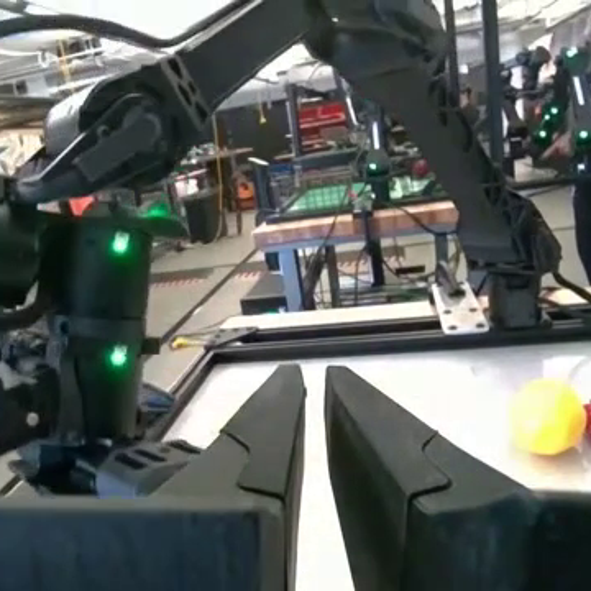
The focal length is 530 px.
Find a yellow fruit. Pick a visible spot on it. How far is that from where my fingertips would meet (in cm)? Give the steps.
Where the fingertips would meet: at (319, 393), depth ≈ 11.0 cm
Yellow fruit: at (549, 416), depth ≈ 38.1 cm
Ahead = object depth - fingertip depth = 38.1 - 11.0 = 27.1 cm
Right of the fingertips ≈ 19.1 cm
Down from the fingertips ≈ 6.4 cm
Distance = √(ahead² + right² + down²) = √(27.1² + 19.1² + 6.4²) = 33.8 cm
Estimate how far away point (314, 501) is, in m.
0.39
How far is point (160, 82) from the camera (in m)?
0.28
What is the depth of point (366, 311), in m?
0.75
